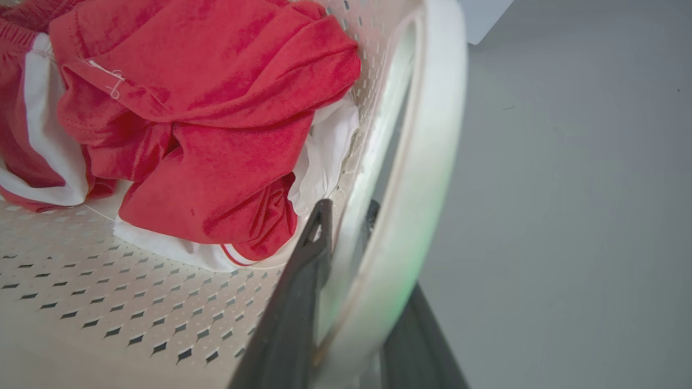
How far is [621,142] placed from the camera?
434 millimetres

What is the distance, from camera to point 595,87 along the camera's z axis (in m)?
0.443

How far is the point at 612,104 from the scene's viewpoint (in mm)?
440

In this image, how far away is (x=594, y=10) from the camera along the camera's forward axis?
1.475ft
